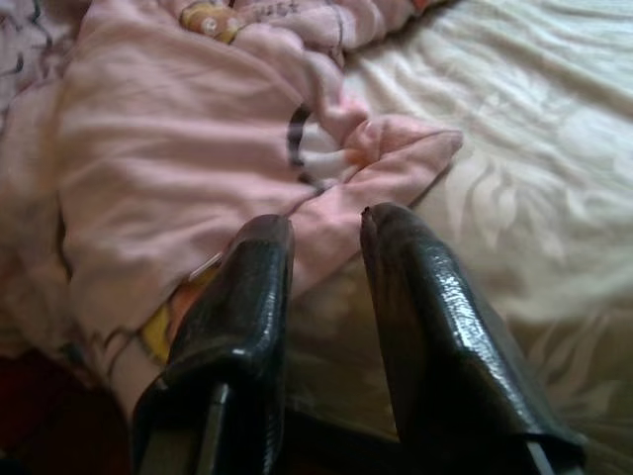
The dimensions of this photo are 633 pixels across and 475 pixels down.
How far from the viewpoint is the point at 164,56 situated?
0.923 ft

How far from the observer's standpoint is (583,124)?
12.40 inches

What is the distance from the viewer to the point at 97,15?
0.32 m

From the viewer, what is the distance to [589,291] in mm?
228

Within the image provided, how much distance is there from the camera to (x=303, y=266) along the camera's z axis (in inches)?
9.76

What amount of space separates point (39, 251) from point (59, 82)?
155 millimetres

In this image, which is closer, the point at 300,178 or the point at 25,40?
the point at 300,178

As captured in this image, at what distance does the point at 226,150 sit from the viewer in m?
0.25

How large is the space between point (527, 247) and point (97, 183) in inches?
10.58

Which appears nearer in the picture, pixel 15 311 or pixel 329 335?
pixel 329 335

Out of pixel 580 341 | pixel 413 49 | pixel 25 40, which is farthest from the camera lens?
pixel 413 49

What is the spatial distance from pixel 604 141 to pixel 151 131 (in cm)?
32.9

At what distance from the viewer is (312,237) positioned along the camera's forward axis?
24.9cm

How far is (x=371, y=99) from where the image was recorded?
1.174 feet

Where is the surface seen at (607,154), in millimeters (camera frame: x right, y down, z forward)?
(219, -59, 288)

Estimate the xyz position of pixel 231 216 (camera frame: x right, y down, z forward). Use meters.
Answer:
(-0.047, -0.011, 0.237)

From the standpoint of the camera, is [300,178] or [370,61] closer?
[300,178]

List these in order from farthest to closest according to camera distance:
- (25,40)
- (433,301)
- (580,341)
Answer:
(25,40) > (580,341) > (433,301)

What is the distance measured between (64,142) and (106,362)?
0.484ft

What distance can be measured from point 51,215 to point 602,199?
387 millimetres

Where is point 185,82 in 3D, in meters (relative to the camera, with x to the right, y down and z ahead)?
(-0.085, -0.104, 0.270)

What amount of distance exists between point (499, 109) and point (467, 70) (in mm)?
74

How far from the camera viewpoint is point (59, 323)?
326 millimetres
